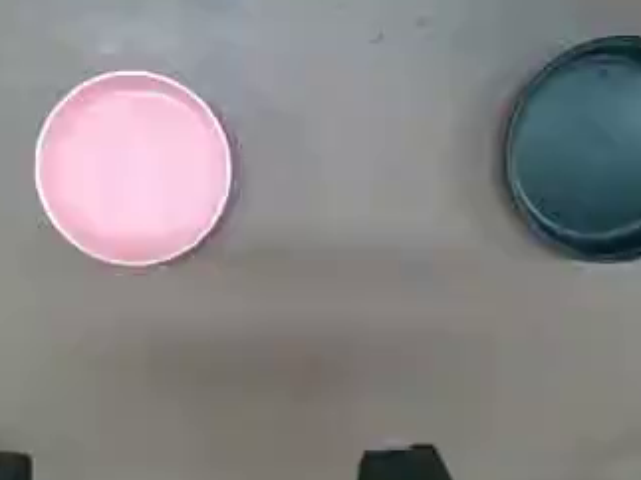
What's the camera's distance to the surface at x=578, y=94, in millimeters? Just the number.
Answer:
588
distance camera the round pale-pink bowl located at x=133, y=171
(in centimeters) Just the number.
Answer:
54.7
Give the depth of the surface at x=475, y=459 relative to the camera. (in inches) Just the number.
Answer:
25.1
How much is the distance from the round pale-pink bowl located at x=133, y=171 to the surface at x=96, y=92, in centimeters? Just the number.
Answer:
6.3
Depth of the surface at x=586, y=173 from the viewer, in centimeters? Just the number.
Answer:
60.0
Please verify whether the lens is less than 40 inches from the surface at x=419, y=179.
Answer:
Yes
